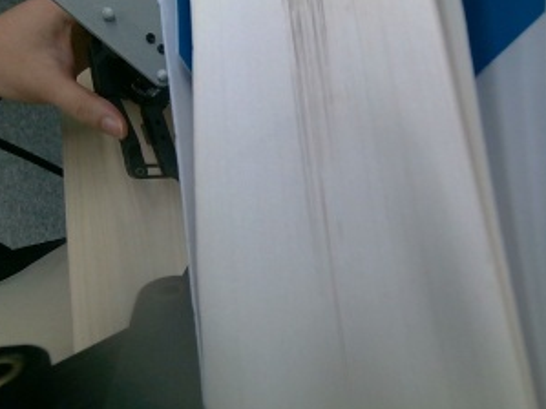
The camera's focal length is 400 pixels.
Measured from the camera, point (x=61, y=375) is 0.063 m away.
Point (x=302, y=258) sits 0.063 m from the camera.
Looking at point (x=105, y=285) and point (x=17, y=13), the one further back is point (x=105, y=285).
